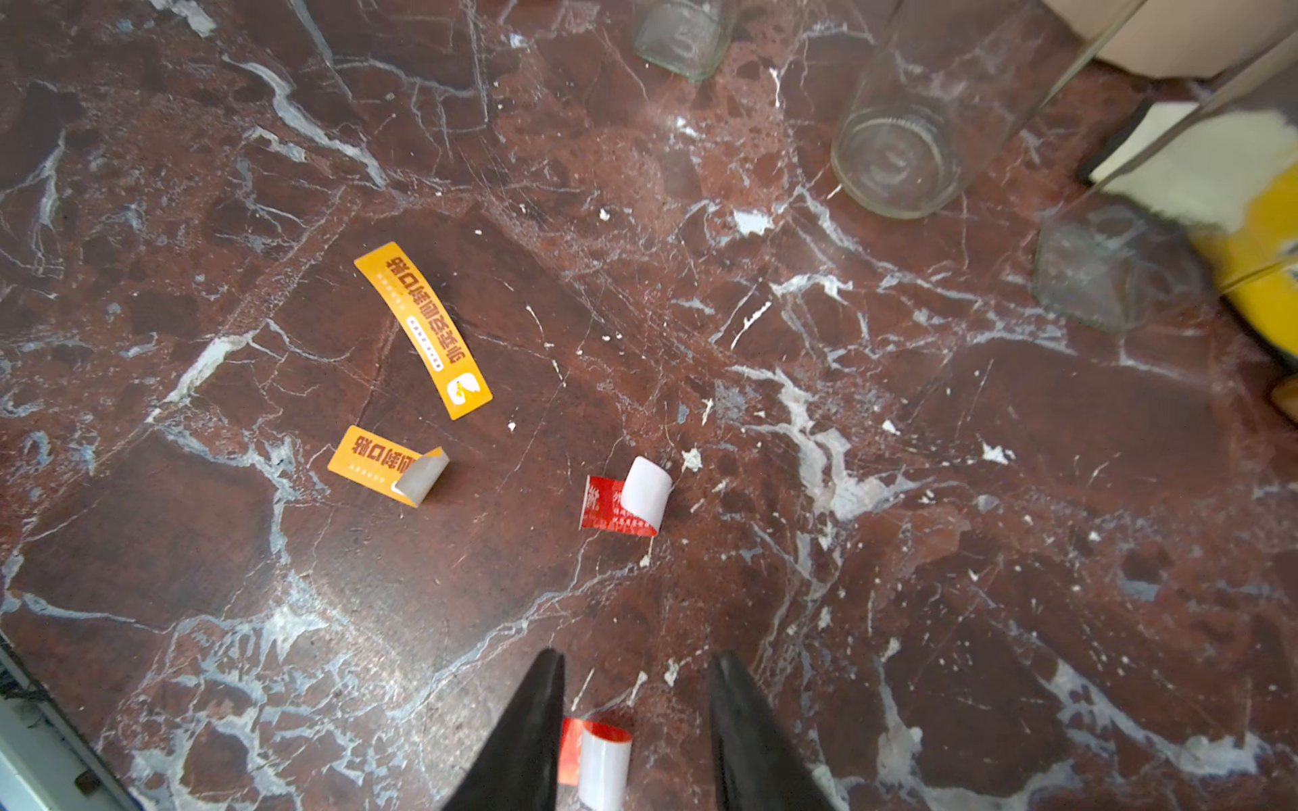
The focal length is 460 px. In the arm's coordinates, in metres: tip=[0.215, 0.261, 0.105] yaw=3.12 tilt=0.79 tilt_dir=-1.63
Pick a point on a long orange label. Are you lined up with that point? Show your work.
Long orange label: pixel (422, 330)
Where the gripper would land if it went straight down: (627, 622)
Offset right in the image ~ -0.097 m
Offset up in the image ~ 0.116 m
Image right, in the arm's axes = (cos(yaw), sin(yaw)) = (cos(3.12), sin(3.12)) = (-1.000, 0.022)
Image up, in the arm's axes = (-sin(yaw), cos(yaw)) = (-0.022, -1.000)
Move = offset right * image right + offset up * image up = -0.097 * (-1.000, 0.022) + 0.116 * (-0.022, -1.000) = (0.094, -0.118) m
New position = tip + move = (0.215, 0.261) + (0.094, -0.118) = (0.309, 0.143) m
Length of the move = sqrt(0.094**2 + (-0.118)**2) = 0.151 m
Lined up (within 0.02 m)? 0.151 >= 0.02, so no
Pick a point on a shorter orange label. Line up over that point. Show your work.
Shorter orange label: pixel (372, 460)
Where the gripper would land if it went straight down: (627, 622)
Offset right in the image ~ -0.113 m
Offset up in the image ~ 0.061 m
Image right, in the arm's axes = (cos(yaw), sin(yaw)) = (cos(3.12), sin(3.12)) = (-1.000, 0.022)
Image up, in the arm's axes = (-sin(yaw), cos(yaw)) = (-0.022, -1.000)
Move = offset right * image right + offset up * image up = -0.113 * (-1.000, 0.022) + 0.061 * (-0.022, -1.000) = (0.112, -0.063) m
New position = tip + move = (0.215, 0.261) + (0.112, -0.063) = (0.327, 0.198) m
Length of the move = sqrt(0.112**2 + (-0.063)**2) = 0.129 m
Lined up before moving (within 0.02 m)? 0.129 >= 0.02, so no
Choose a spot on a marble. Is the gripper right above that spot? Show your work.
Marble: pixel (983, 561)
Where the gripper would land if it went straight down: (627, 622)
Offset right in the image ~ 0.157 m
Offset up in the image ~ 0.024 m
Image right, in the arm's axes = (cos(yaw), sin(yaw)) = (cos(3.12), sin(3.12)) = (-1.000, 0.022)
Image up, in the arm's axes = (-sin(yaw), cos(yaw)) = (-0.022, -1.000)
Move = offset right * image right + offset up * image up = 0.157 * (-1.000, 0.022) + 0.024 * (-0.022, -1.000) = (-0.158, -0.021) m
New position = tip + move = (0.215, 0.261) + (-0.158, -0.021) = (0.057, 0.240) m
Length of the move = sqrt((-0.158)**2 + (-0.021)**2) = 0.159 m
Lined up (within 0.02 m)? 0.159 >= 0.02, so no
